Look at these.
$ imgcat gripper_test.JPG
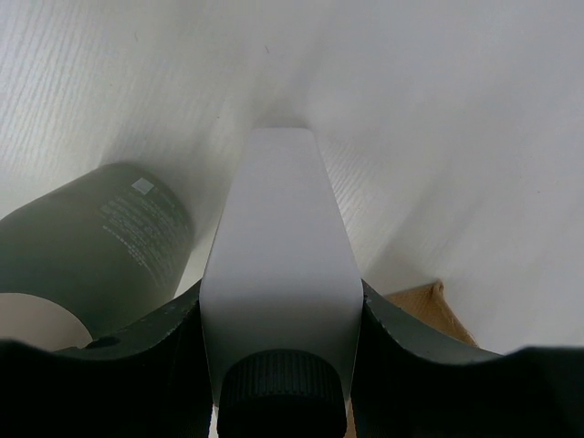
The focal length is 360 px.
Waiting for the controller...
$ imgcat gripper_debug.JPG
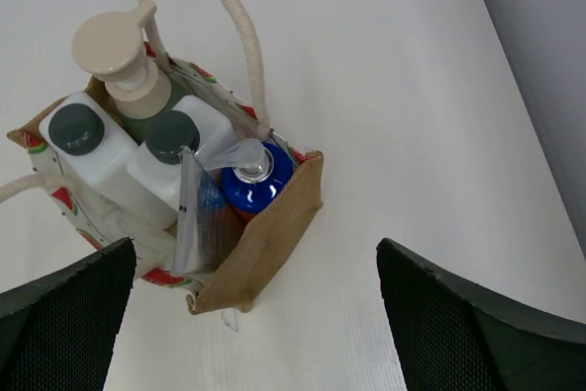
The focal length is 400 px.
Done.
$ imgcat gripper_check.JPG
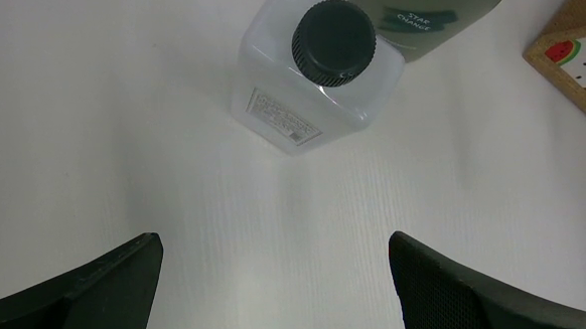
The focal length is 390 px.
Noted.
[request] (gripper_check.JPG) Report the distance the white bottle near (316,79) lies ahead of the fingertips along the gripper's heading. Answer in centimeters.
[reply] 6.9 centimeters
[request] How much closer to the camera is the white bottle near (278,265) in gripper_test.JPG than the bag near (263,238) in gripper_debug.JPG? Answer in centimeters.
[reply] 19.7 centimeters
